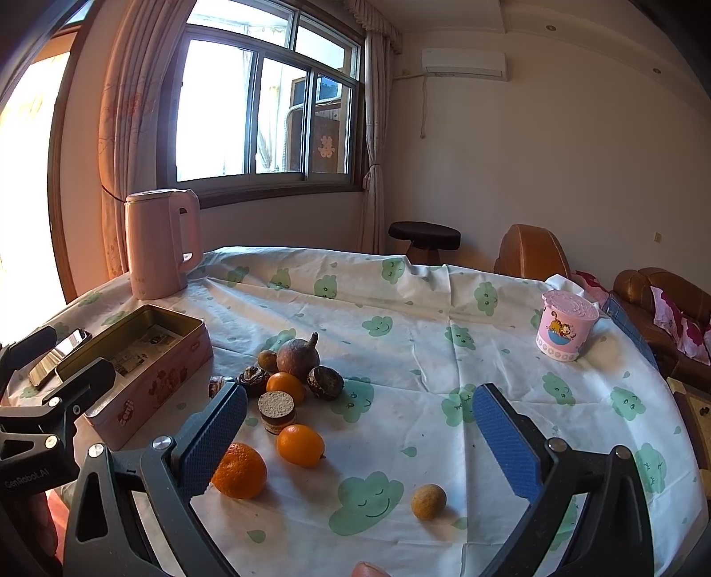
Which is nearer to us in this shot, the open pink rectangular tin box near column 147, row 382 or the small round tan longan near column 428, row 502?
The small round tan longan is nearer the lens.
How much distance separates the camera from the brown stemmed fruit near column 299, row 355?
Depth: 273 mm.
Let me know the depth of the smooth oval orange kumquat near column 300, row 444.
The depth is 188 mm.
